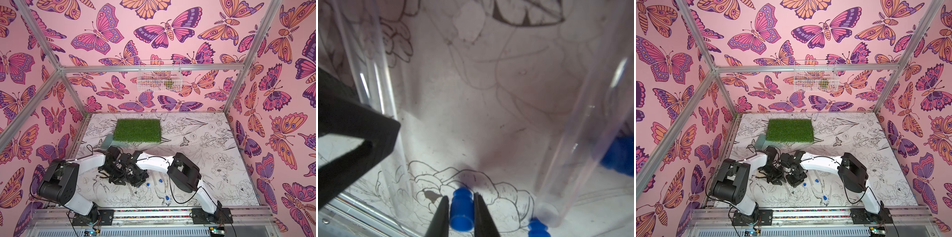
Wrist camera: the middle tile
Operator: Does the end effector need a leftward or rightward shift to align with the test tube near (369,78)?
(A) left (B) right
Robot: A
